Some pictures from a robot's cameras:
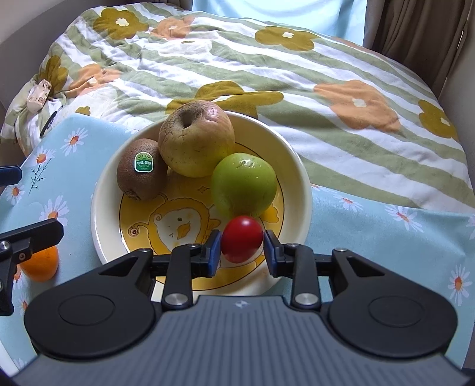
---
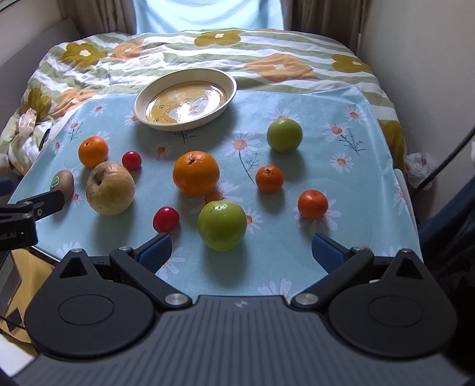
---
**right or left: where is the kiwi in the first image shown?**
left

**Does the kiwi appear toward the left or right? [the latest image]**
left

